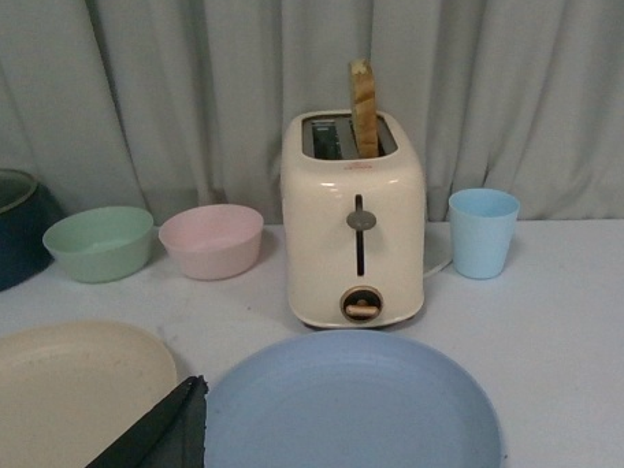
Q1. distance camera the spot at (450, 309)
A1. Approximately 546 mm.

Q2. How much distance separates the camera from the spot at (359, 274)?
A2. The depth is 484 mm.

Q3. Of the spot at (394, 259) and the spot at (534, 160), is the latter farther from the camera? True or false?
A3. True

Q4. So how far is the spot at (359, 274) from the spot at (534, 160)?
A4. It's about 308 mm.

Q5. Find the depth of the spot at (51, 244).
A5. About 625 mm.

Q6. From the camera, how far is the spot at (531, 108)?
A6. 605 mm, roughly.

